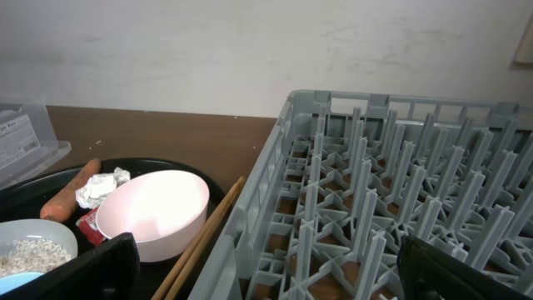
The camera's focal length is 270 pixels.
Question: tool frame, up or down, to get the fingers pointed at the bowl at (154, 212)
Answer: Down.

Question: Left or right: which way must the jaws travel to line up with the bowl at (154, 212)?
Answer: Left.

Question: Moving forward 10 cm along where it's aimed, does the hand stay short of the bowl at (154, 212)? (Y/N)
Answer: Y.

